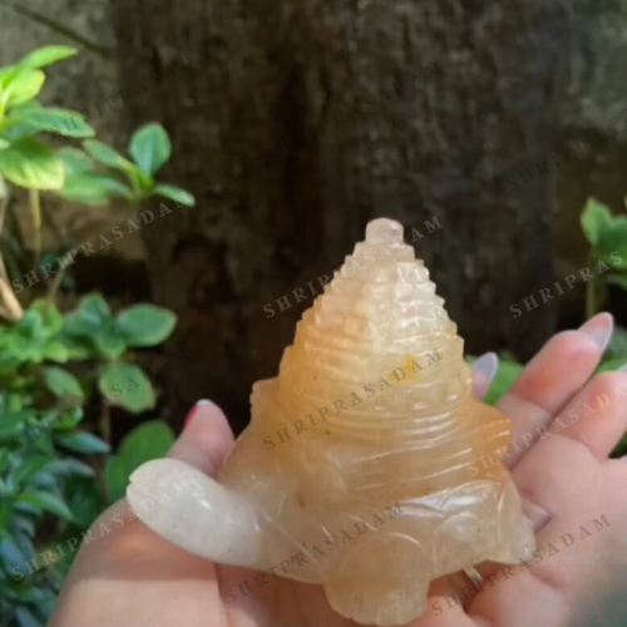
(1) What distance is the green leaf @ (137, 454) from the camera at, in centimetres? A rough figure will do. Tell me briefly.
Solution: It's about 50cm away.
